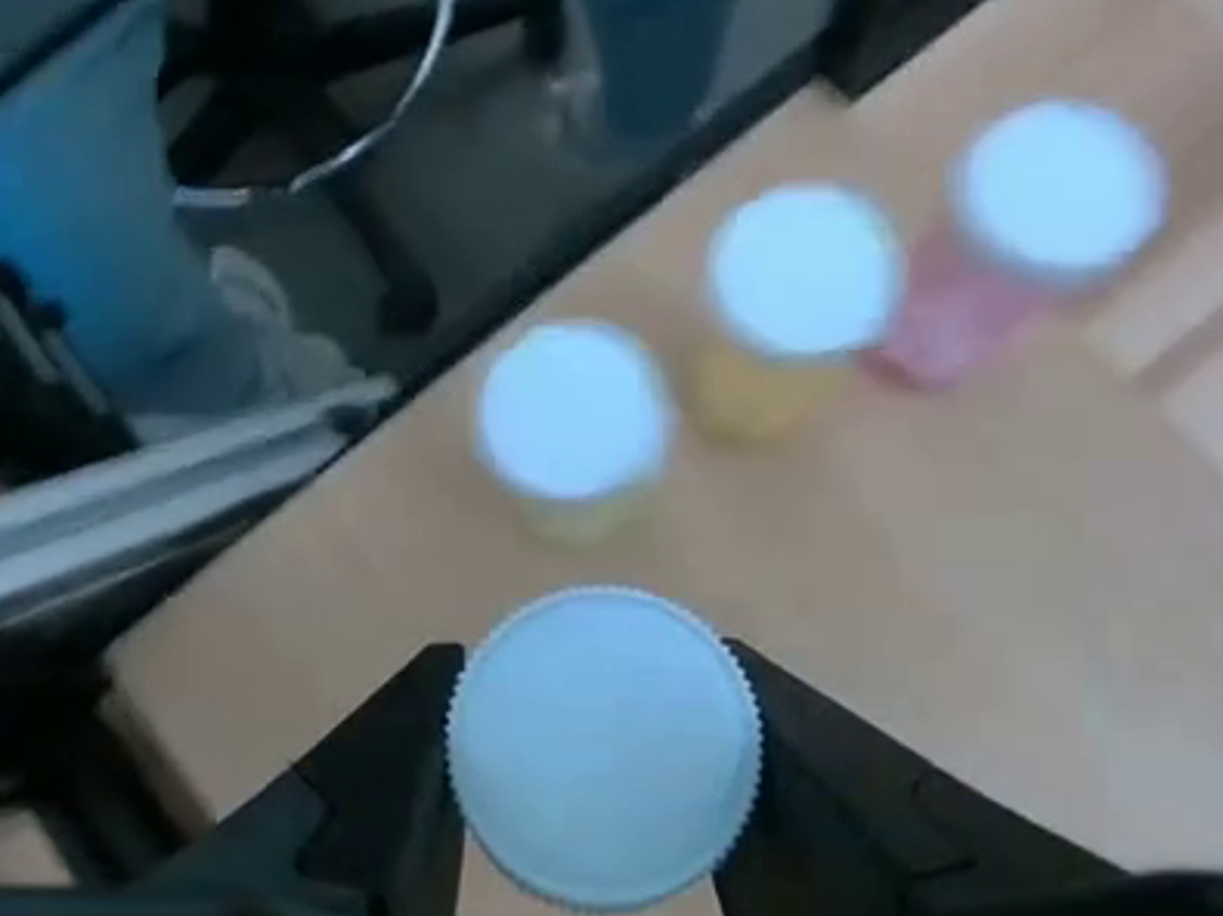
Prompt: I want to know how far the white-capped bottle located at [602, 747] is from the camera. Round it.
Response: 0.08 metres

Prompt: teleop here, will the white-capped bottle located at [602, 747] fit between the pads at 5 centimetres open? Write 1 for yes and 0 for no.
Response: 1

